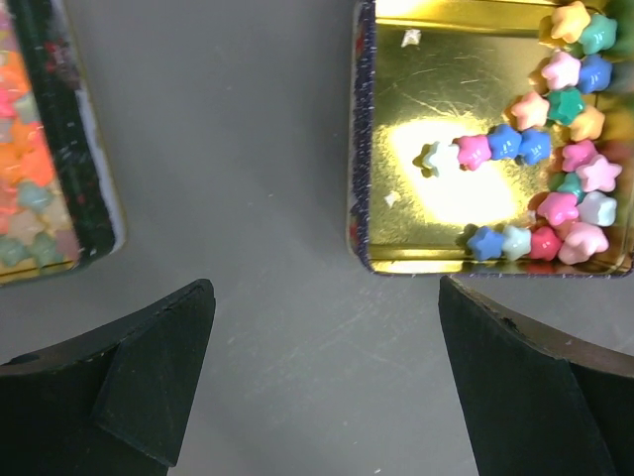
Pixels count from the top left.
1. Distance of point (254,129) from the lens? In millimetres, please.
About 250 mm.
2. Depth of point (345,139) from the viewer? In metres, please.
That's 0.257 m.
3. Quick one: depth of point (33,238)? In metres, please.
Its depth is about 0.239 m.
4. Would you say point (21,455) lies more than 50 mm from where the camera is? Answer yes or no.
yes
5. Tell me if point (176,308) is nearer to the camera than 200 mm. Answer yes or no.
yes
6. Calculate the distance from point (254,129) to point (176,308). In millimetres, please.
Somewhere around 164 mm.
